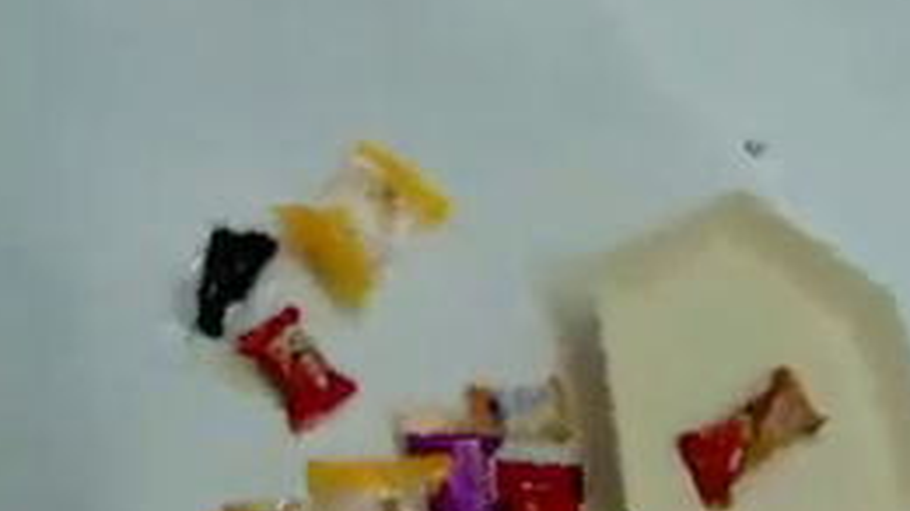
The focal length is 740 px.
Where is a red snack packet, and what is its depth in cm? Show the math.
Position in the image: (313, 390)
Edge pixels: (265, 322), (328, 414)
Size in the image = sqrt((328 - 265)**2 + (414 - 322)**2) = 112 px
Actual size ~ 4.2 cm
Depth = focal length * actual size / size in the image = 740 * 4.2 / 112 = 27.8 cm
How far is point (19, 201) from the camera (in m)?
0.299
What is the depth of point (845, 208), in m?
0.416
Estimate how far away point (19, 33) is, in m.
0.358
